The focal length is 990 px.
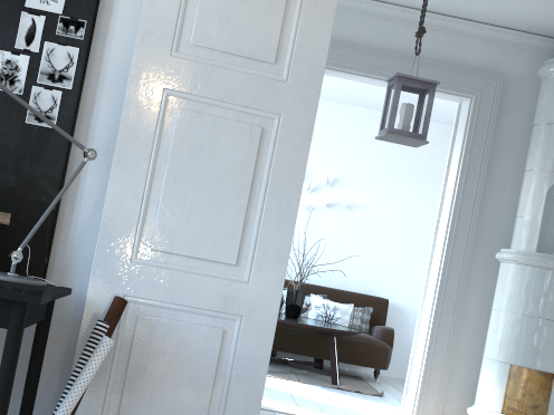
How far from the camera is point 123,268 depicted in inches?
132

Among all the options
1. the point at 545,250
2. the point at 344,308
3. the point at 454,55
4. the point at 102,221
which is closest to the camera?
the point at 102,221

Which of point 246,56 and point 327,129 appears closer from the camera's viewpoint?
point 246,56

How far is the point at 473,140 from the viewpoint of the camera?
667 cm

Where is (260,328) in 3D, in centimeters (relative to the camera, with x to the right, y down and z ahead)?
(-6, 42, 345)

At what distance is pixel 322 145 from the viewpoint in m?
10.7

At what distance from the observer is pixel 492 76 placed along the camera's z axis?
670cm

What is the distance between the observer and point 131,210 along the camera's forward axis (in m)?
3.36

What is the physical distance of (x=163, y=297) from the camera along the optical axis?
3.38 m

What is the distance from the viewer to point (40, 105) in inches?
136

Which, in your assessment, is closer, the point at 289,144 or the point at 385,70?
the point at 289,144

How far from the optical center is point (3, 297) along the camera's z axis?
271cm

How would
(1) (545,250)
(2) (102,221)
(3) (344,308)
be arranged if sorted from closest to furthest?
(2) (102,221), (1) (545,250), (3) (344,308)

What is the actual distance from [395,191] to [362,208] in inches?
16.0

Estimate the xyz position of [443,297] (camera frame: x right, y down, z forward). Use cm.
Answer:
(112, 60, 661)

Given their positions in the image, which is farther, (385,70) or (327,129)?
(327,129)

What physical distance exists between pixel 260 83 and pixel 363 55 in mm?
3284

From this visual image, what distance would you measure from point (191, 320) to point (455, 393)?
3.67 metres

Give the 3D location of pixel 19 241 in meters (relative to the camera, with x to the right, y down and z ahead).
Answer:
(-0.89, 0.12, 3.43)

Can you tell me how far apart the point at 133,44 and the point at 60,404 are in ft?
4.24

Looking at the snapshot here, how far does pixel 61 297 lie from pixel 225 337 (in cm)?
60

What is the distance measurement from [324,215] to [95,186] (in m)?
7.22

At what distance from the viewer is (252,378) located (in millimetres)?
3445
